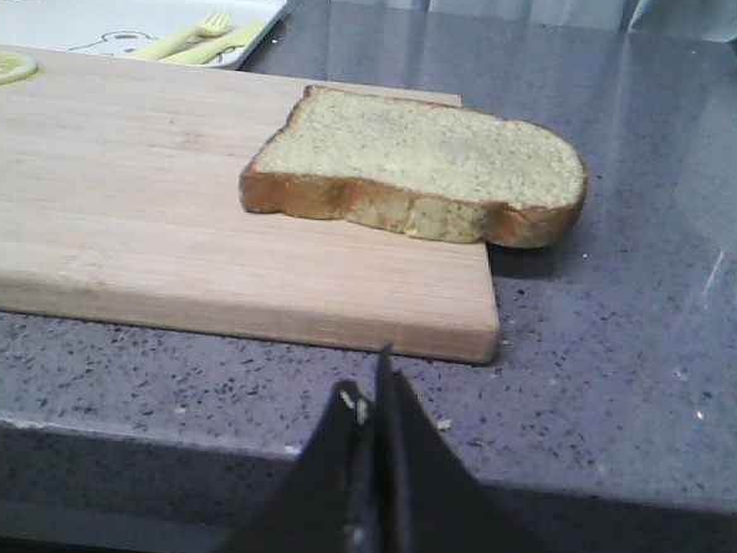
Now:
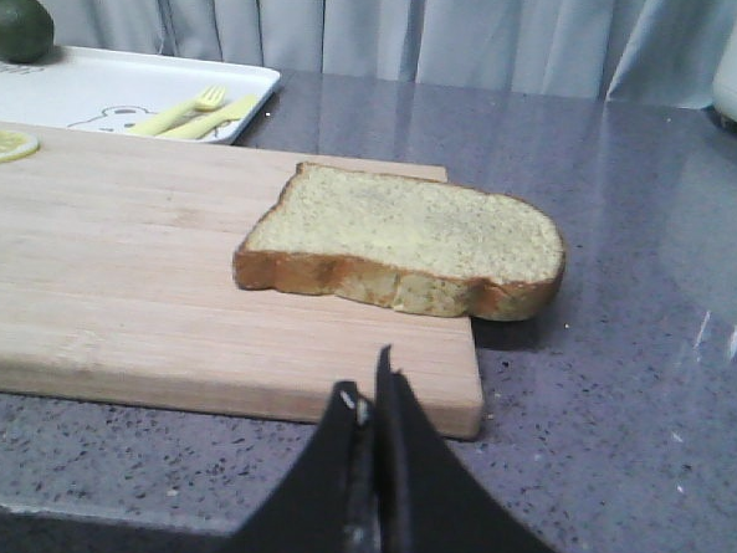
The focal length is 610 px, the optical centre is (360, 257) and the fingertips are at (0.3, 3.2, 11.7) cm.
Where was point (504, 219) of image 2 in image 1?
[523, 145]
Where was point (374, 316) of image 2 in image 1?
[386, 241]
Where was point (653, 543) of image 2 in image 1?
[671, 467]
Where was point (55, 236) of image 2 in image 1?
[54, 157]
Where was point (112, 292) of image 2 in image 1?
[114, 213]
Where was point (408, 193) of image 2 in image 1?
[422, 117]
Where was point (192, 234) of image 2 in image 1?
[196, 157]
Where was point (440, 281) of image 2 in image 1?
[456, 205]
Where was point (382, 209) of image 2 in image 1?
[395, 133]
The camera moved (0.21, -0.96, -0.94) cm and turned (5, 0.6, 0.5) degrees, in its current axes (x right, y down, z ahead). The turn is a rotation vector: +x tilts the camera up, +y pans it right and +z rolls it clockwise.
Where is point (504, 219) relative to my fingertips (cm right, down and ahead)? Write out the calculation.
In image 1: (523, 145)
Lens distortion: small
With the camera's turn undone = (523, 145) rotated by (-5, -0.6, -0.5) degrees = (514, 198)
Shift in y = 198 − 219 = -21 px
Pixels from centre = 198 − 257 = -59 px
Depth = (focal length × move down − pixels from centre × move ahead) ÷ shift = (610 × (-0.96) − (-59) × (-0.94)) ÷ (-21) = (-585.6 − 55.46) ÷ (-21) = -641.06 ÷ (-21) = 30.5 cm
Right of the camera = (x − centre x) × depth ÷ focal length = (504 − 360) × 30.5 ÷ 610 = 7.2 cm
Down from the camera = (y − centre y) × depth ÷ focal length = (219 − 257) × 30.5 ÷ 610 = -1.9 cm
From the fingertips = (right, down, depth) − fingertips = (7.2, -1.9, 30.5) − (0.3, 3.2, 11.7) = (6.9, -5.1, 18.8) cm
Between the fingers? no
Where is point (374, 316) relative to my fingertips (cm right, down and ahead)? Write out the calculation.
In image 1: (386, 241)
Lens distortion: small
With the camera's turn undone = (386, 241) rotated by (-5, -0.6, -0.5) degrees = (380, 294)
Shift in y = 294 − 316 = -22 px
Pixels from centre = 294 − 257 = 37 px
Depth = (focal length × move down − pixels from centre × move ahead) ÷ shift = (610 × (-0.96) − 37 × (-0.94)) ÷ (-22) = (-585.6 − (-34.78)) ÷ (-22) = -550.82 ÷ (-22) = 25.0 cm
Right of the camera = (x − centre x) × depth ÷ focal length = (374 − 360) × 25.0 ÷ 610 = 0.6 cm
Down from the camera = (y − centre y) × depth ÷ focal length = (316 − 257) × 25.0 ÷ 610 = 2.4 cm
From the fingertips = (right, down, depth) − fingertips = (0.6, 2.4, 25.0) − (0.3, 3.2, 11.7) = (0.3, -0.8, 13.3) cm
Between the fingers? no
